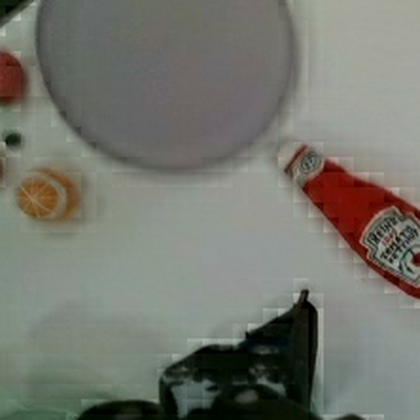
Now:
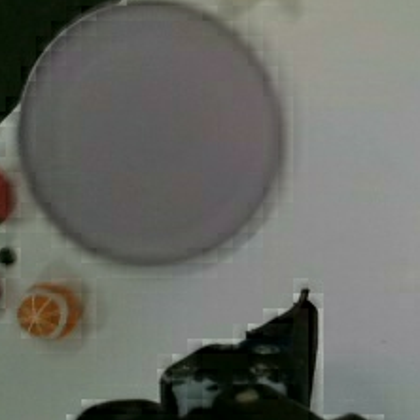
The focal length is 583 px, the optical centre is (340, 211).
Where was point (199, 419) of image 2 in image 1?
on the gripper
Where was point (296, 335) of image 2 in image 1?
on the gripper
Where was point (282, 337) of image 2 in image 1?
on the gripper
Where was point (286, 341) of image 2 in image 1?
on the gripper
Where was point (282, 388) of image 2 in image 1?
on the gripper
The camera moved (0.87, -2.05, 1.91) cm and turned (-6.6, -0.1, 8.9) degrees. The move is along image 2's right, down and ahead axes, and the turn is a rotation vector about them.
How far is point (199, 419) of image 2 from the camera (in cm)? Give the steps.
Same point in image 1: it moves with the camera, so can't triangulate
Estimated depth ~ 10.3 cm
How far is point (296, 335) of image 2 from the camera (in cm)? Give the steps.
Same point in image 1: it moves with the camera, so can't triangulate
Estimated depth ~ 13.0 cm
